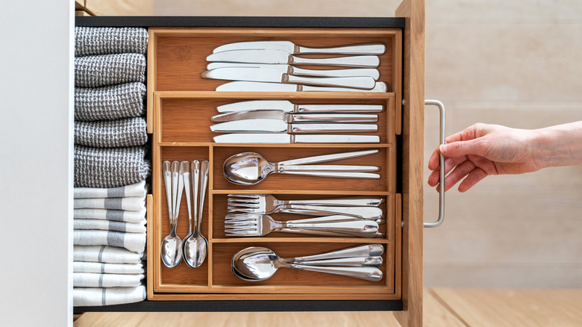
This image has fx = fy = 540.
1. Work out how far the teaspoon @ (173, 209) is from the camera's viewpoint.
70.7 cm.
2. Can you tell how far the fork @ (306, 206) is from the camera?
71.8 cm.
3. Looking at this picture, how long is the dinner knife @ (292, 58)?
22.6 cm.
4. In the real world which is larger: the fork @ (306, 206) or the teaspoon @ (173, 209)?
The fork.
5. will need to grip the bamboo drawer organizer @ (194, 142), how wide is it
38.1 cm.
